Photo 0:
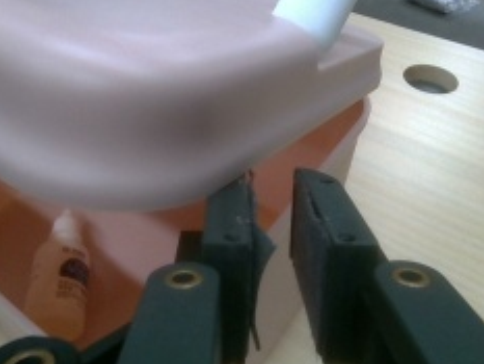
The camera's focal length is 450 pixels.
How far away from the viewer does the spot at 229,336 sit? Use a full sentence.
Measured from the camera, the spot at 229,336 is 75 mm away.

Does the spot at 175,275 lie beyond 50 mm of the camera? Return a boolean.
True

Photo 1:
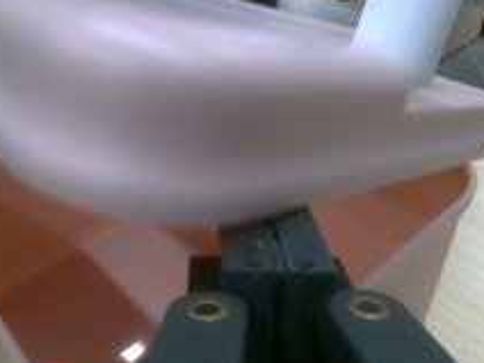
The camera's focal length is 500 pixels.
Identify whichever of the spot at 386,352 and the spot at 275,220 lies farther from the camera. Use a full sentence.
Measured from the camera, the farther of the spot at 386,352 and the spot at 275,220 is the spot at 275,220.

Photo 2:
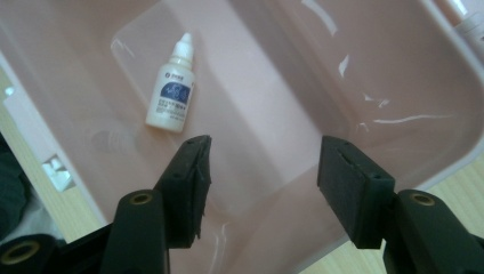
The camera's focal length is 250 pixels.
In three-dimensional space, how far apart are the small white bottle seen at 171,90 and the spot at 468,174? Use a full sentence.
The distance separating the small white bottle seen at 171,90 and the spot at 468,174 is roughly 262 mm.

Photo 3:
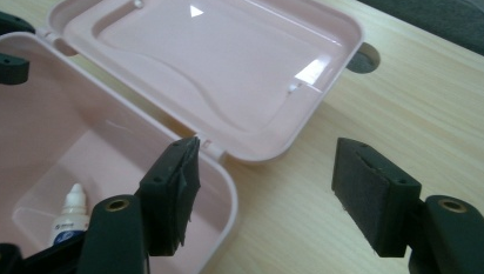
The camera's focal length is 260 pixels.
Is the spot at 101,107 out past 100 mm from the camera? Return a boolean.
True

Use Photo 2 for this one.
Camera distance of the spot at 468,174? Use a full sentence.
The camera is separated from the spot at 468,174 by 215 mm.

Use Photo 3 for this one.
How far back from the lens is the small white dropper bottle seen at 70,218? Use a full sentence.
The depth of the small white dropper bottle seen at 70,218 is 224 mm.

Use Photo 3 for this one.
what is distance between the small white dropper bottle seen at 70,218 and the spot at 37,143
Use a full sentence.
distance from the small white dropper bottle seen at 70,218 to the spot at 37,143 is roughly 77 mm

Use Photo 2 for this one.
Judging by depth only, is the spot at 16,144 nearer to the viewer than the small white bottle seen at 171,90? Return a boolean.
False

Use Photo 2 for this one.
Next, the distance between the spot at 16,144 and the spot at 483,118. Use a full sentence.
Measured in 3D, the distance from the spot at 16,144 to the spot at 483,118 is 338 mm.

